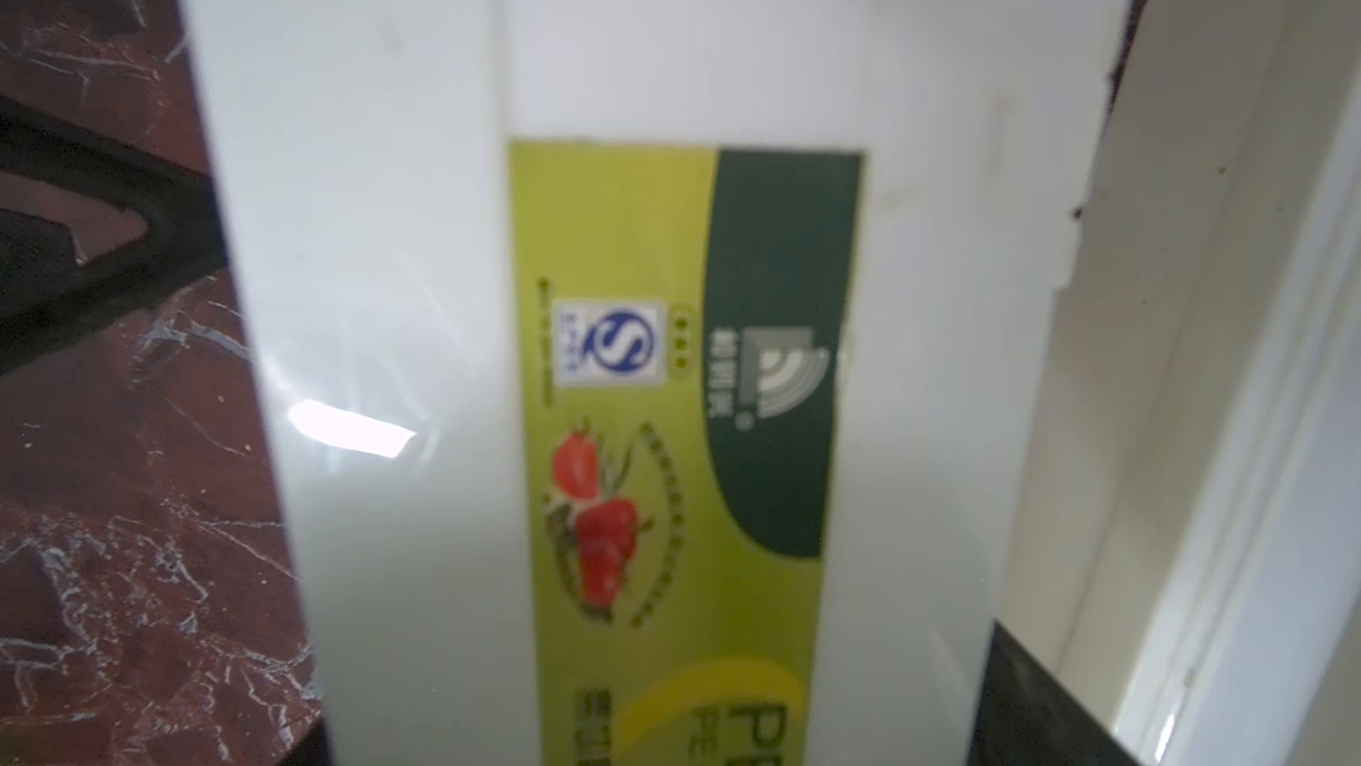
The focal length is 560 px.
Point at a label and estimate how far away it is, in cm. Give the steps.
Position in the image: (682, 248)
Opposite edges: (529, 482), (828, 482)
Size in pixels = 828 - 529 = 299 px
Actual size ≈ 3.2 cm
Distance from the camera = focal length * actual size / size in pixels = 560 * 3.2 / 299 = 6.0 cm
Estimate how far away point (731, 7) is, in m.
0.051
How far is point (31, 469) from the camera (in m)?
0.201
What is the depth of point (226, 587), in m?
0.209
